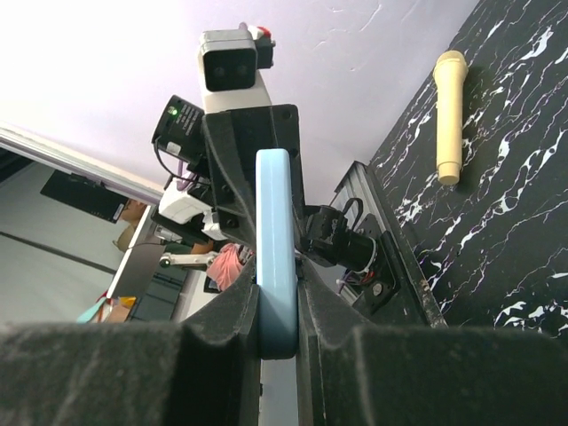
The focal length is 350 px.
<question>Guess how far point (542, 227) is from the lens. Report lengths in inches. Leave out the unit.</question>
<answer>13</answer>
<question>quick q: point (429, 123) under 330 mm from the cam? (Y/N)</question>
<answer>N.</answer>
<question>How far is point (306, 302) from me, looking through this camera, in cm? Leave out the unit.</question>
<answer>9</answer>
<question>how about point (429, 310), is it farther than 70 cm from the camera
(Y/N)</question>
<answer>N.</answer>
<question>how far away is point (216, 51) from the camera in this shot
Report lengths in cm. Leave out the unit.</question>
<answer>26</answer>
